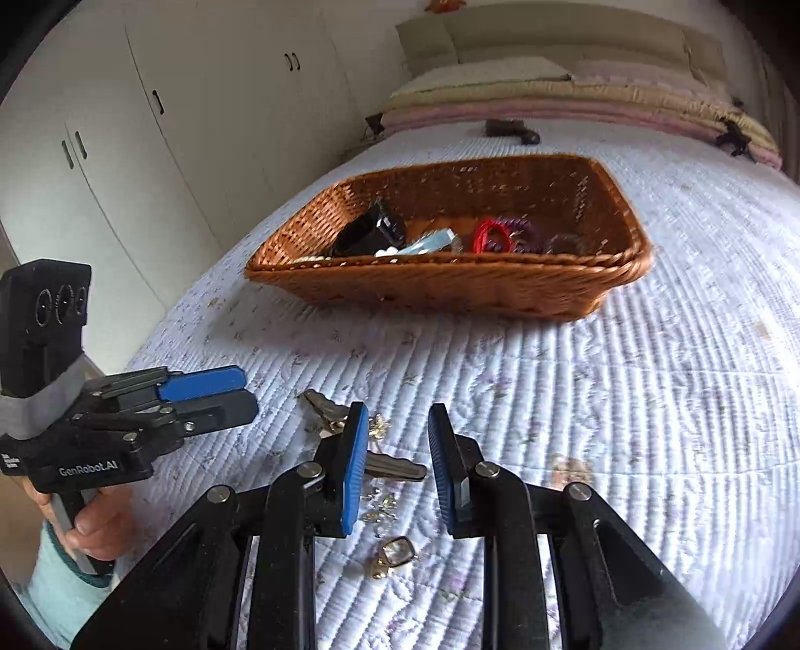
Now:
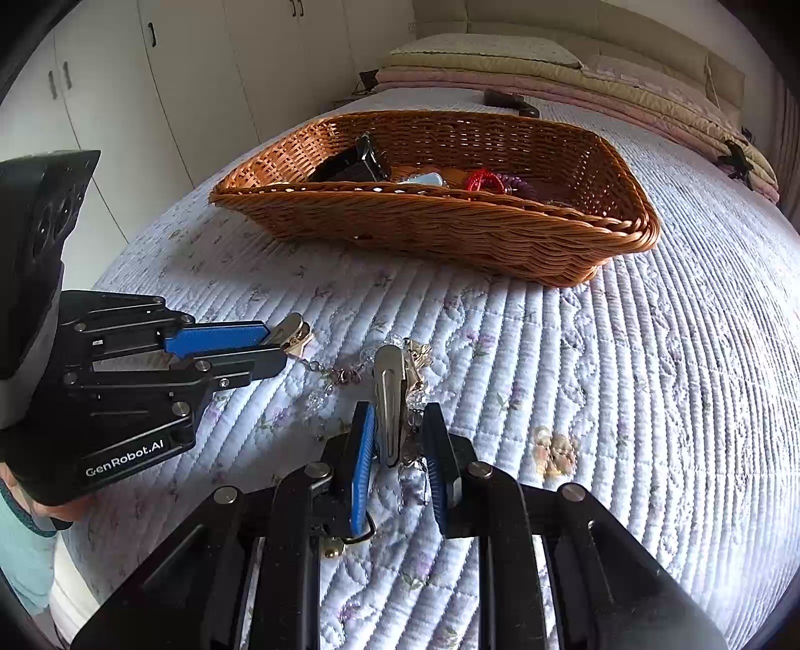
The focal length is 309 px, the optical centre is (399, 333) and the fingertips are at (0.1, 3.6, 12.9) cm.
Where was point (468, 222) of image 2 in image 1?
[476, 281]
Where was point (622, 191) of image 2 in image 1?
[616, 218]
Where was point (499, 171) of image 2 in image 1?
[506, 212]
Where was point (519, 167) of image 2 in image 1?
[524, 204]
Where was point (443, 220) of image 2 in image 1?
[455, 281]
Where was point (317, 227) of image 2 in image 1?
[346, 294]
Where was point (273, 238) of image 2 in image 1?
[307, 304]
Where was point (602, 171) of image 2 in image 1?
[599, 198]
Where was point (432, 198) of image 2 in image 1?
[441, 265]
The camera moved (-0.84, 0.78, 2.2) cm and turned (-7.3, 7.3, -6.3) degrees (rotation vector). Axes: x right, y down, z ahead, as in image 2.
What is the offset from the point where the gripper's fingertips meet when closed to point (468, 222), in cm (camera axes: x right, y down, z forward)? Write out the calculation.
In image 1: (476, 281)
Lens distortion: too large to triangulate
Estimated depth: about 13.0 cm
Right of the camera: about 3.1 cm
Down from the camera: about -5.0 cm
From the fingertips = (right, down, depth) - fingertips = (3.1, -5.0, 13.0) - (0.1, 3.6, 12.9) = (3.0, -8.6, 0.1) cm
Between the fingers? no
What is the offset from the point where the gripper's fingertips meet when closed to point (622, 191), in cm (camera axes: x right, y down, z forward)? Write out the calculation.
In image 1: (616, 218)
Lens distortion: too large to triangulate
Estimated depth: about 13.0 cm
Right of the camera: about 13.0 cm
Down from the camera: about -8.3 cm
From the fingertips = (right, down, depth) - fingertips = (13.0, -8.3, 13.0) - (0.1, 3.6, 12.9) = (12.9, -11.9, 0.1) cm
Between the fingers? no
